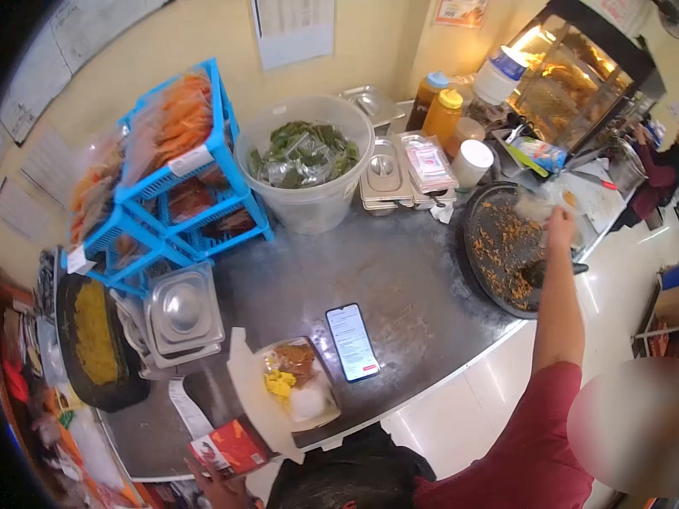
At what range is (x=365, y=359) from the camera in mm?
527

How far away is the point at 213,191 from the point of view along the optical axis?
48.4 centimetres

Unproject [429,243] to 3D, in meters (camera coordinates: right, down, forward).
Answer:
(0.222, -0.027, 0.624)

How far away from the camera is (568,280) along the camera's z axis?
31.6 cm

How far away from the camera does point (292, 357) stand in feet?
1.679

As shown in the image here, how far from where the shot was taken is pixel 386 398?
1.648 feet

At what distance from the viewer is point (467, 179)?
585mm

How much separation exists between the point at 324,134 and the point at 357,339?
0.453 metres

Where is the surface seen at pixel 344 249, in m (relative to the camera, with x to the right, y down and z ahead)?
(0.011, -0.012, 0.621)

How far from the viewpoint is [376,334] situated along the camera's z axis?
0.551m

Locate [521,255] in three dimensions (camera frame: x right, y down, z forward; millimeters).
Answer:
(470, 4, 563)

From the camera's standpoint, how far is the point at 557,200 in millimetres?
620

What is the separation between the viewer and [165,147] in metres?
0.306

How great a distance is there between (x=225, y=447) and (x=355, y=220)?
0.620 meters
